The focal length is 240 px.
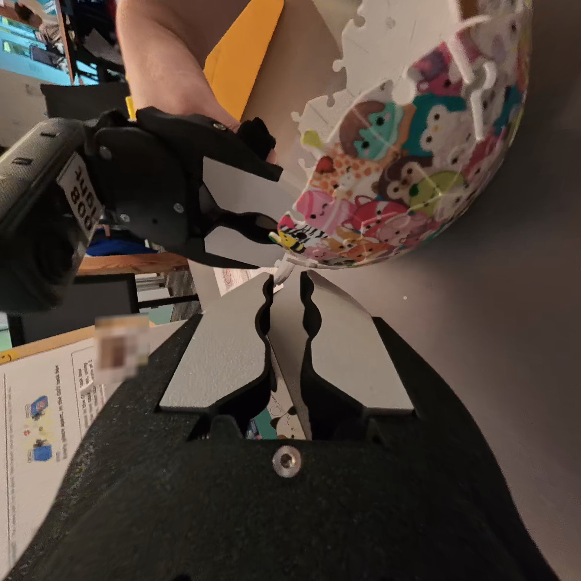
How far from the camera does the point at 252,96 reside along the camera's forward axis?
302mm

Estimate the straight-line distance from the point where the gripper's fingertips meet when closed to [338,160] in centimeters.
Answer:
8.0

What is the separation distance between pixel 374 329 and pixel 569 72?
0.480 feet

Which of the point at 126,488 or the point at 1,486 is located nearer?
the point at 126,488

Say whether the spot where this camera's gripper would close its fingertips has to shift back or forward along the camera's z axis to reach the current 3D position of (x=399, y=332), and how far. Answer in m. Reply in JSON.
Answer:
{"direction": "forward", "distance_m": 0.045}

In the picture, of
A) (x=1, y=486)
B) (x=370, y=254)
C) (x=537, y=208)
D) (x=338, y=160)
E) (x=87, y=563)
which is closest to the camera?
(x=87, y=563)

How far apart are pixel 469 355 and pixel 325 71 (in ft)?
0.826

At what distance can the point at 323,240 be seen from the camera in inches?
3.72

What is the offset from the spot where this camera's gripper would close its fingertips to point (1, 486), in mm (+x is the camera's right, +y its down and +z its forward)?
(-321, 227, 128)

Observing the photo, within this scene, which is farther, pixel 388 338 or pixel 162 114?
pixel 162 114

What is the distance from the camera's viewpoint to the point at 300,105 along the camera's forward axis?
23.9cm

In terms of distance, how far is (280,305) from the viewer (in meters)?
0.316

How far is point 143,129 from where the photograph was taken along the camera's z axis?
0.122 m

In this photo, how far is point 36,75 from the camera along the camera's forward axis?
4.972m

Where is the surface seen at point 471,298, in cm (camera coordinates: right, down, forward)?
(11.1, 0.5, 14.9)

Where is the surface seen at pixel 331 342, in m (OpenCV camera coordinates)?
(0.014, 0.018, 0.083)

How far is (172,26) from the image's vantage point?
15.2 centimetres

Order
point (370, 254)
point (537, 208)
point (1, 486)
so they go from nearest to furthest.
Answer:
point (370, 254), point (537, 208), point (1, 486)

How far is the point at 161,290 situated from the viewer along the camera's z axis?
4.213 m

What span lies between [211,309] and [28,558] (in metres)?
0.068

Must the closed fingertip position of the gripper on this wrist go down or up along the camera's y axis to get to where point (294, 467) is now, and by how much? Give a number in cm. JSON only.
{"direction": "down", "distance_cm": 4.6}

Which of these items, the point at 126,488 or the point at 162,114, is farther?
the point at 162,114

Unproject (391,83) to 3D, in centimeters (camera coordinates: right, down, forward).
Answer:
(2.5, -5.2, 6.1)

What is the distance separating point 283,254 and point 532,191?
13.5 cm

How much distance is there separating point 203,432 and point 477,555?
0.187 feet

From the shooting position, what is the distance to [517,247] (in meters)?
0.130

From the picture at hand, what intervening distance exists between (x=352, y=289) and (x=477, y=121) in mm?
159
